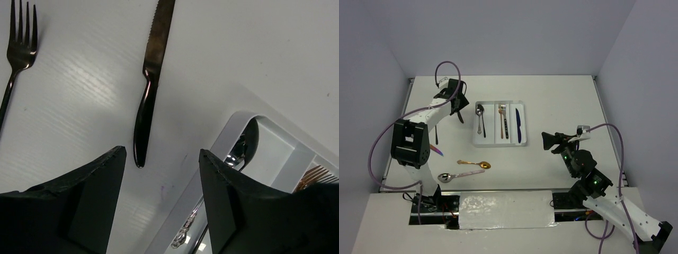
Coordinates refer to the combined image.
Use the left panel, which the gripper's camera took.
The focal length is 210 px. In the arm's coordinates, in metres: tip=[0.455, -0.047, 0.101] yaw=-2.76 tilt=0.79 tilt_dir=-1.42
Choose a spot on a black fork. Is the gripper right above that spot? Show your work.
Black fork: at (16, 58)
Spot straight below the gripper: (147, 135)
Offset right in the picture ≈ -0.124 m
Offset up in the picture ≈ 0.076 m
Picture right, in the arm's axes = (cos(yaw), sin(yaw)) = (cos(-2.76), sin(-2.76)) = (-0.928, -0.372)
Picture up, in the arm's axes = (-sin(yaw), cos(yaw)) = (0.372, -0.928)
Move = offset right × picture right + offset up × picture up = -0.124 × (-0.928, -0.372) + 0.076 × (0.372, -0.928) = (0.143, -0.024) m
Target = tip + move = (0.455, -0.047) + (0.143, -0.024) = (0.598, -0.071) m
Length of the move = √(0.143² + (-0.024)²) = 0.145 m
Lined up (within 0.02 m)? 0.145 ≥ 0.02, so no
